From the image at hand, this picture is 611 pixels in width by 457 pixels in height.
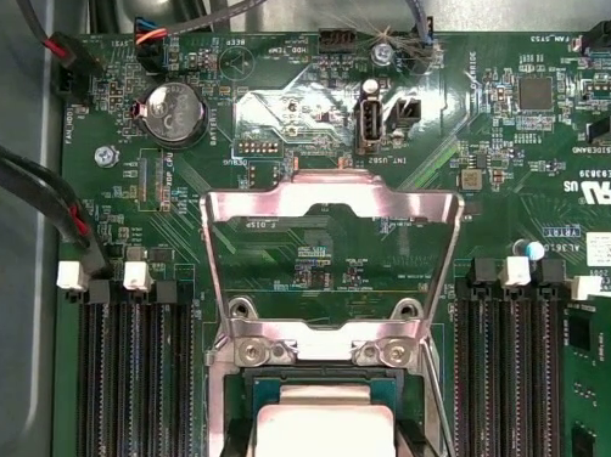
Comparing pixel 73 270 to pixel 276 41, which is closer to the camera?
pixel 73 270

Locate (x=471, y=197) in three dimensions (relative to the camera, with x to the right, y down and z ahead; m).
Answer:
(0.056, -0.010, 0.162)

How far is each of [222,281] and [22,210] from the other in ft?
0.215

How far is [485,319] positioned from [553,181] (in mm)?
52

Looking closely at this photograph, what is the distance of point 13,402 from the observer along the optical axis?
14.2 cm

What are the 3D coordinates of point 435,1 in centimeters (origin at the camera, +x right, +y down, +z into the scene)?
(4.9, -8.6, 18.2)

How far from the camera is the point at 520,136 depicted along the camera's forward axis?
0.164m

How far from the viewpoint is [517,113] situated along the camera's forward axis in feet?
0.539

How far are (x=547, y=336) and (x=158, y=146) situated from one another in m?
0.143

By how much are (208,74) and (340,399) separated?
0.116 m

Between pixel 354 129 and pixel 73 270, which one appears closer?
pixel 73 270

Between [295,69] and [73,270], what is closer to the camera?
[73,270]

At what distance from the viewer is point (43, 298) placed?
0.511ft

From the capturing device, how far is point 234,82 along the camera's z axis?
0.544ft

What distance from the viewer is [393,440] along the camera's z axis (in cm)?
14.5

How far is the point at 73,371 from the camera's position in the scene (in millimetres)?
158

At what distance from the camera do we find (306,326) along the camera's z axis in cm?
15.3
